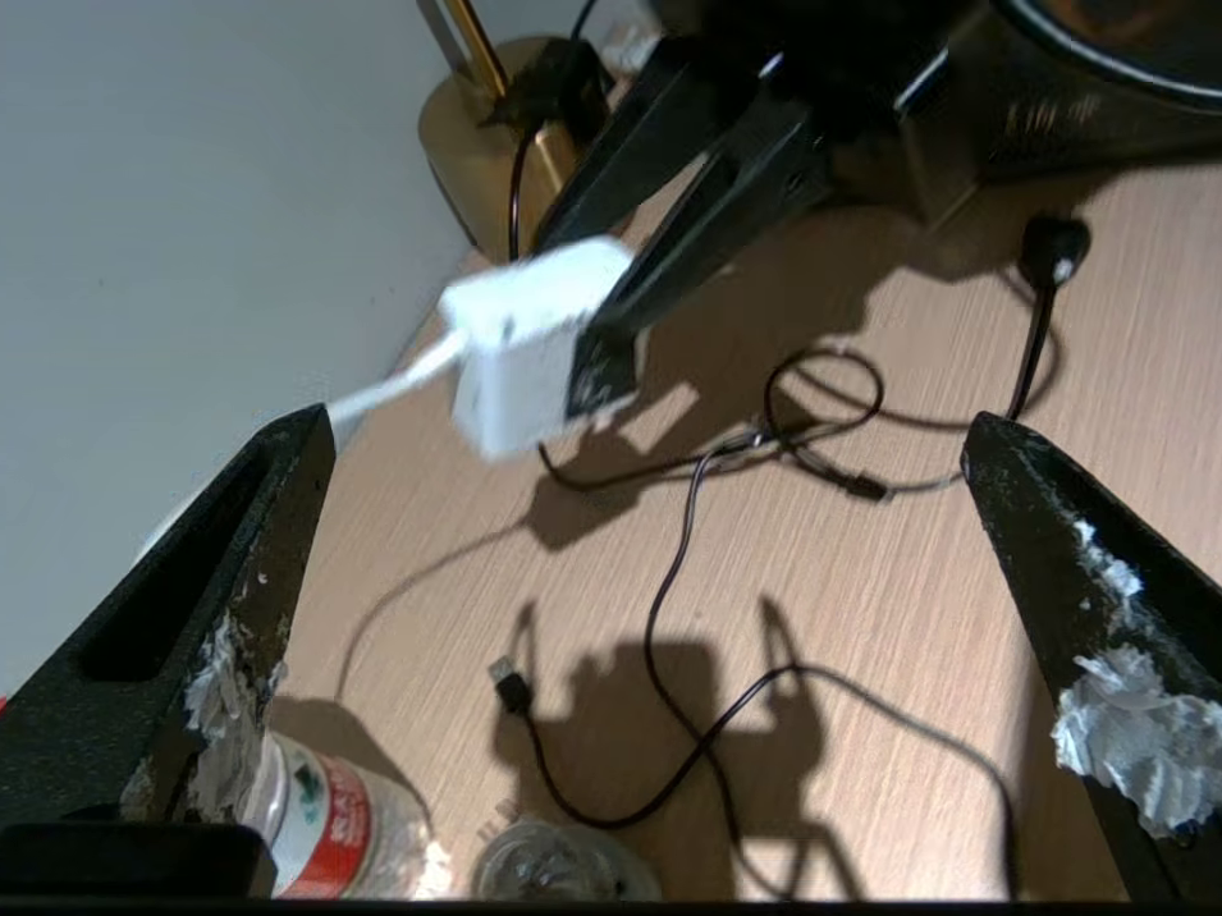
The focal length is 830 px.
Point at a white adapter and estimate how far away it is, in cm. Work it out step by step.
Location: (520, 308)
Edges: (520, 263), (571, 426)
Size in the image = sqrt((571 - 520)^2 + (426 - 263)^2) = 171 px
Actual size ≈ 4.8 cm
Depth = focal length * actual size / size in the image = 830 * 4.8 / 171 = 23.3 cm
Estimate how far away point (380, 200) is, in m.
0.567
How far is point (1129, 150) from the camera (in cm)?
46.4
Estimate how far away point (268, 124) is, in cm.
48.3
